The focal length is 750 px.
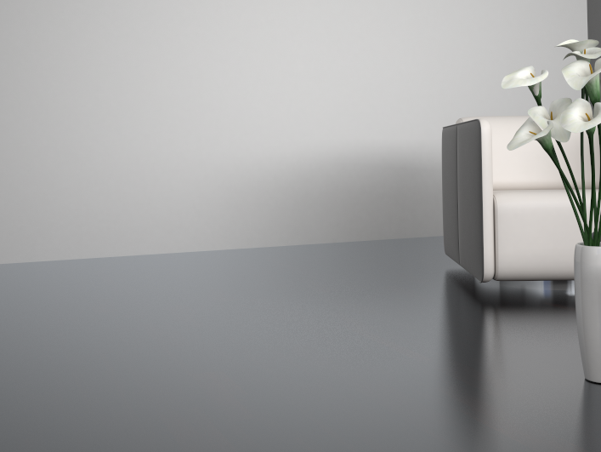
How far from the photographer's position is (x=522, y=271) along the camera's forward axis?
9.10ft

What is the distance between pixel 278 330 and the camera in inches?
91.5

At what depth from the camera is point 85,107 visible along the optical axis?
397 centimetres

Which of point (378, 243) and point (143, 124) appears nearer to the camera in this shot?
point (143, 124)

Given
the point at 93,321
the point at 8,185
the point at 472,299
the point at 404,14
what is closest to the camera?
the point at 93,321

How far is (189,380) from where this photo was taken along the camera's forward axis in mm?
1837

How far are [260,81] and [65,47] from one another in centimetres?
110

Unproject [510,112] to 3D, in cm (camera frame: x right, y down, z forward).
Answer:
(144, -77, 505)

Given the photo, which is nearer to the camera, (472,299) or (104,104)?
(472,299)

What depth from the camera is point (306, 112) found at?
4.46 m

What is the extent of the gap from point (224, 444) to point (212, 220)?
2.92 meters

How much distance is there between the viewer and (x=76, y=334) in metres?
2.31

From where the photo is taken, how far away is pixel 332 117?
454cm

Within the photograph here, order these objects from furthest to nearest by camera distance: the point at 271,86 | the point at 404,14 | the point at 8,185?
the point at 404,14 > the point at 271,86 > the point at 8,185

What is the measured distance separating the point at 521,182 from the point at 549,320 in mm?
1038

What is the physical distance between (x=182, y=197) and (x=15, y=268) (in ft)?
3.10

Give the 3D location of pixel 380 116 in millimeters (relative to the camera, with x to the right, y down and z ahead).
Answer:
(504, -689, 4665)

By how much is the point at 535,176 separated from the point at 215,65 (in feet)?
6.31

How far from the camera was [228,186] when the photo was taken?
431cm

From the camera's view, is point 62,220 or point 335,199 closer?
point 62,220

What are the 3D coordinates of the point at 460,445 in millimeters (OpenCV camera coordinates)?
(289, 392, 1405)

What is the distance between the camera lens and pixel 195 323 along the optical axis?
245 centimetres

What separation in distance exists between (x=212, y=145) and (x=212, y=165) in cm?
11
